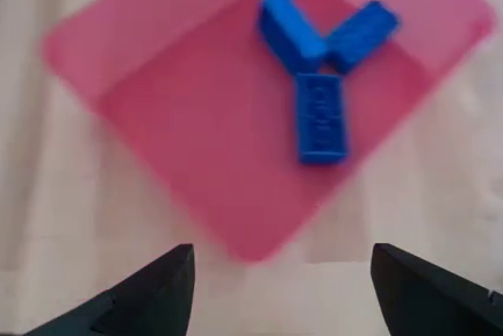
The approach-axis offset between the TCP and the blue block located at (295,41) is 7.8in.
The gripper is lined up with the blue brick located at (365,30) once it moves 3.3in to the right and 2.9in up.
For a straight-on approach to the blue block located at (295,41), shift the end effector 1.0in to the right and 2.5in up.
The remaining forward travel before the fingers are even with the pink-red tray located at (166,63) is 8.5in.
The depth of the blue brick located at (365,30) is 11.7in.
For the jaws to point directly at the pink-red tray located at (166,63), the camera frame direction is up.
